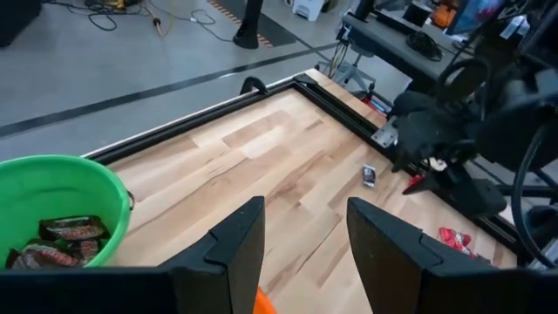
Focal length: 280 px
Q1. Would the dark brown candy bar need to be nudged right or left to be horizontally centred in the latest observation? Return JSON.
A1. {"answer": "right"}

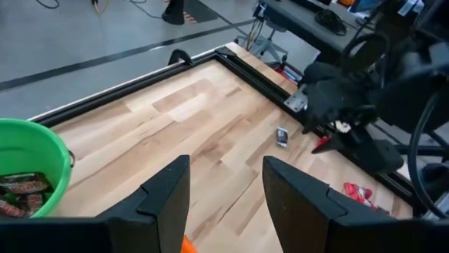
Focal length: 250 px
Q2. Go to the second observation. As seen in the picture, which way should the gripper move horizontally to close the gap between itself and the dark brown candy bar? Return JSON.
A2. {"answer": "left"}

